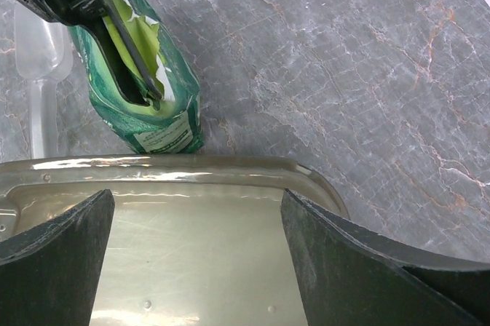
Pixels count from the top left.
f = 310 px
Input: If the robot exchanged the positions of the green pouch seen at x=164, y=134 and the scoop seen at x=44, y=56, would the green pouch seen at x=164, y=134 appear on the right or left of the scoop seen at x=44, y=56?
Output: left
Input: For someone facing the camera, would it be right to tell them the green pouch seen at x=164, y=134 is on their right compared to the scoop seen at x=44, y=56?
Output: no
